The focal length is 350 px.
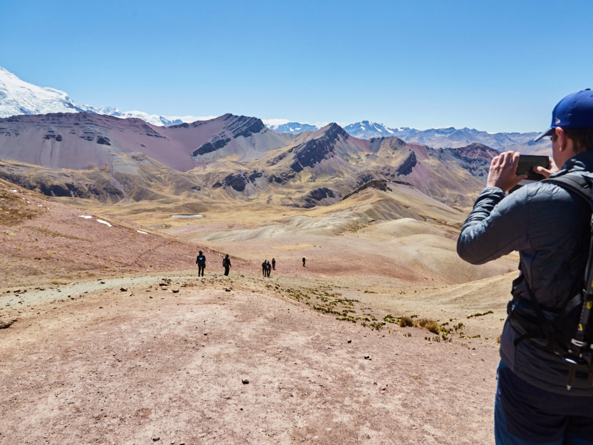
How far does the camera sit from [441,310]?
22396 mm

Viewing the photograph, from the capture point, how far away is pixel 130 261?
33257mm

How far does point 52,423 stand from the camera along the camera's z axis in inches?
284

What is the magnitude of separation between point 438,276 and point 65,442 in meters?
51.3

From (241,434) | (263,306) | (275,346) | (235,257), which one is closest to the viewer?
(241,434)

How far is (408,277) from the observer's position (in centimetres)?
4753

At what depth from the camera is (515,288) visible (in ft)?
10.9

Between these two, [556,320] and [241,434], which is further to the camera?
[241,434]

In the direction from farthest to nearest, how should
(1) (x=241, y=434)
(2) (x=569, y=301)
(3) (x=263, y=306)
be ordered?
(3) (x=263, y=306) → (1) (x=241, y=434) → (2) (x=569, y=301)

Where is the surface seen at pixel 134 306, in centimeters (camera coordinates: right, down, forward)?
(-704, 364, 1527)

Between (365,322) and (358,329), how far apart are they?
2.57 m

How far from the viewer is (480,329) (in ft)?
55.9

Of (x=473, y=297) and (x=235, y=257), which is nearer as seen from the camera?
(x=473, y=297)

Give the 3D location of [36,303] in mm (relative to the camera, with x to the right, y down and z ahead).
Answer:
(-12105, 3759, 16454)

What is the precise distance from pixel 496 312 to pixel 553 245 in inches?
797

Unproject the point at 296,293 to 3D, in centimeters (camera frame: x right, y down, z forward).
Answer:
(1, 497, 2450)

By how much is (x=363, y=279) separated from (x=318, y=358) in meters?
33.2

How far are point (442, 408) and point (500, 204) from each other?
7129 millimetres

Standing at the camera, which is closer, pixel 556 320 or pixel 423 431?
pixel 556 320

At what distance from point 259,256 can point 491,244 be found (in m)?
49.3

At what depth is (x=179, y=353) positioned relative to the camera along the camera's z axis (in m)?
10.4

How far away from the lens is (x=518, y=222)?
2959 millimetres

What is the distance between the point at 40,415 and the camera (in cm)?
741
